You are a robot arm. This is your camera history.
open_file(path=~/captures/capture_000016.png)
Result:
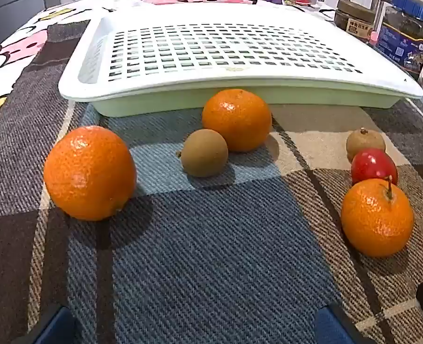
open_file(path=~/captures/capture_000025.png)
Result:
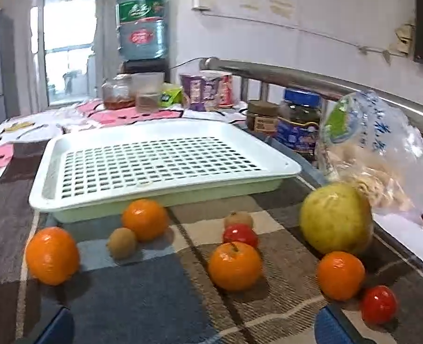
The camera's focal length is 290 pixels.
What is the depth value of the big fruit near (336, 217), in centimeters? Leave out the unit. 22.0
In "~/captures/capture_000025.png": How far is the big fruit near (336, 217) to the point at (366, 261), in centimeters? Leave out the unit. 6.8
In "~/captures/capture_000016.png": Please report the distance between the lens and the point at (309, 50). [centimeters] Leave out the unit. 30.4
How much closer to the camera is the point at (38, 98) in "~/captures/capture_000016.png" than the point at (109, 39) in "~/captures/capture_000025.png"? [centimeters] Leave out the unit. 241.8
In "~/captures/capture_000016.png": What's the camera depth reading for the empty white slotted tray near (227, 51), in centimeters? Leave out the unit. 27.5
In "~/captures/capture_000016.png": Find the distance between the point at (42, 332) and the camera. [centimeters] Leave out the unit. 7.2
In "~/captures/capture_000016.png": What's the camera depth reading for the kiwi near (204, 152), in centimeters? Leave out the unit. 14.7
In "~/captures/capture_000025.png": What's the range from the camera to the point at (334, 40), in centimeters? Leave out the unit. 153.5
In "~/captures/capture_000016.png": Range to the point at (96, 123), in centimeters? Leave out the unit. 19.2
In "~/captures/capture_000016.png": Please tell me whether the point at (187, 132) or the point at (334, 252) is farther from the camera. point at (187, 132)
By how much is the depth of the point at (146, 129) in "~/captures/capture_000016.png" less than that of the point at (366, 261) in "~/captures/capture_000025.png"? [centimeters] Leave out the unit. 5.2
